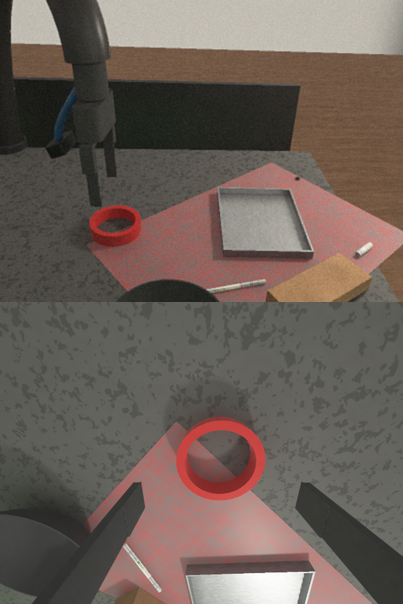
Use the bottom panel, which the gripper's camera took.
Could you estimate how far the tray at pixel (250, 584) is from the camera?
277 millimetres
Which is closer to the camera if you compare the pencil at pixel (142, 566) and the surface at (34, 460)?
the surface at (34, 460)
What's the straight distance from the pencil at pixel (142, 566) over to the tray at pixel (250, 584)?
197 millimetres
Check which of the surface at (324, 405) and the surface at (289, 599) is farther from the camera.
the surface at (289, 599)
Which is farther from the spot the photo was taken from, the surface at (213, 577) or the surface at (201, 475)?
the surface at (213, 577)
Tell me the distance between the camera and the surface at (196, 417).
170 millimetres
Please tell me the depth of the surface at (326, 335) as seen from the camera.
138 millimetres
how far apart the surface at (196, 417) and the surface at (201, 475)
75 millimetres
